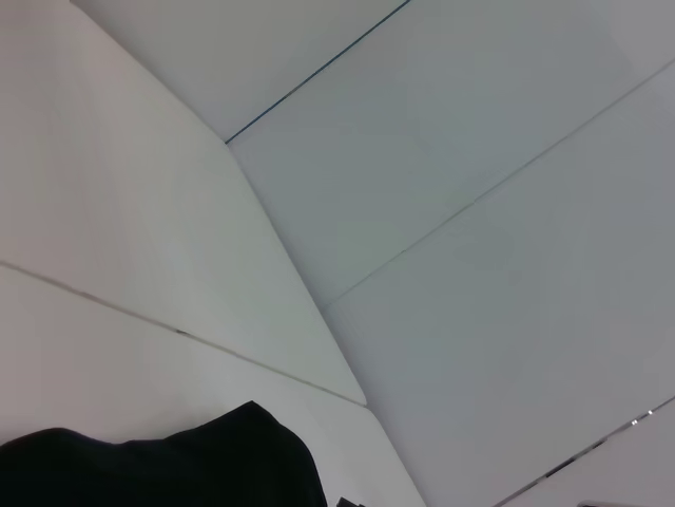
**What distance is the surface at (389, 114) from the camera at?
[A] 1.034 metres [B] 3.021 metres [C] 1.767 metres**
A

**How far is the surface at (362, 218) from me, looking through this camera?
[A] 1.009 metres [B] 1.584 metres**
A

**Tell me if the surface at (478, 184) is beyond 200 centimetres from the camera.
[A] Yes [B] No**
B

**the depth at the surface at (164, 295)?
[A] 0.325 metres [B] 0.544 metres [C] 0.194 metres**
B

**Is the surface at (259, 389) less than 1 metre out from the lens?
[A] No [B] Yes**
B

